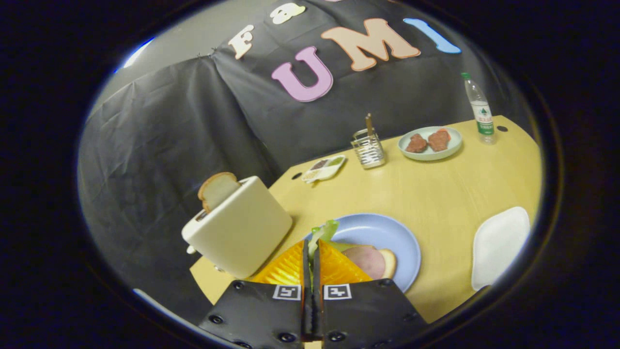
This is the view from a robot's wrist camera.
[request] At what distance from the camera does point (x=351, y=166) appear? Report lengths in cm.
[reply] It's roughly 53.3 centimetres from the lens.
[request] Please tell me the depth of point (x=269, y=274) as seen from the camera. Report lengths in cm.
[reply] It's 8.6 centimetres away.
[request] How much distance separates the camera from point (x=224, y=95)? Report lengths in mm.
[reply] It's roughly 807 millimetres from the lens.
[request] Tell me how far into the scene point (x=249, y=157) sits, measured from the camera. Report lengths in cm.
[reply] It's roughly 92.7 centimetres from the lens.
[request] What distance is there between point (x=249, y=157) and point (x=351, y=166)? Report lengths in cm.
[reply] That's roughly 67.3 centimetres.
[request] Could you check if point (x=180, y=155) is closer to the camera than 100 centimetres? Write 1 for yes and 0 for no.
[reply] 1
